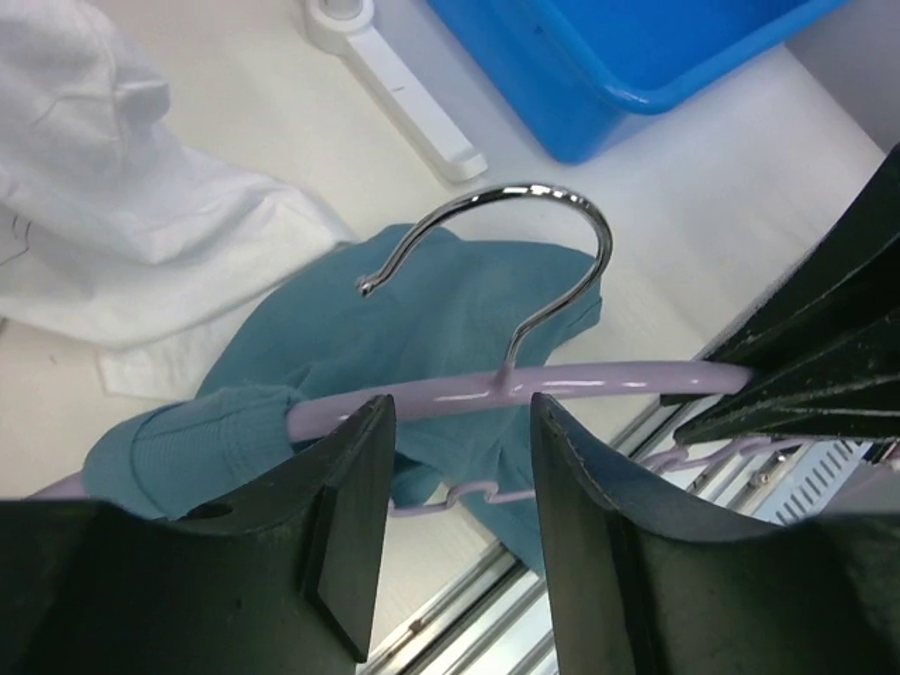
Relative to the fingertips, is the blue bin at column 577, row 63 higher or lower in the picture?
higher

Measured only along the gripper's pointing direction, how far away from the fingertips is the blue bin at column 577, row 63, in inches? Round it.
12

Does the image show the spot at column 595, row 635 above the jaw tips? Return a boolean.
false

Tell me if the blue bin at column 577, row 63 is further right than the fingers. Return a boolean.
true

